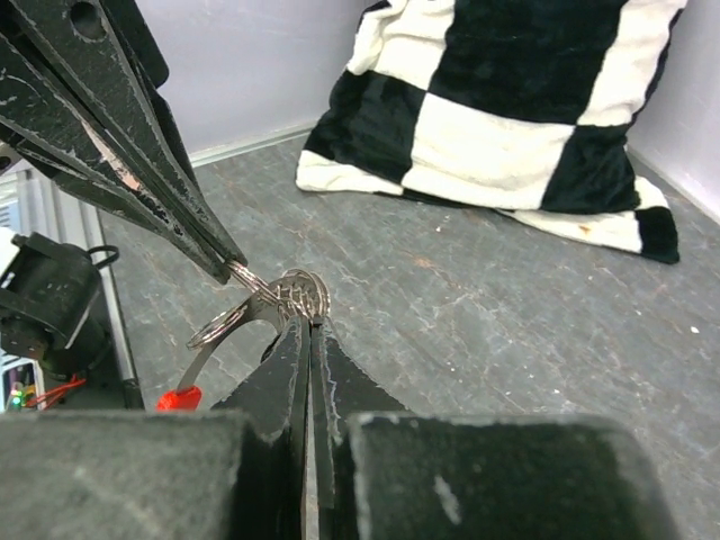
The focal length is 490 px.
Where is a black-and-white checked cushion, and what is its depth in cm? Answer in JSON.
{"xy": [493, 90], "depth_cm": 50.3}
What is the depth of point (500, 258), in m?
0.56
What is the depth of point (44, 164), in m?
0.16
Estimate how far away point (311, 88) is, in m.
0.73
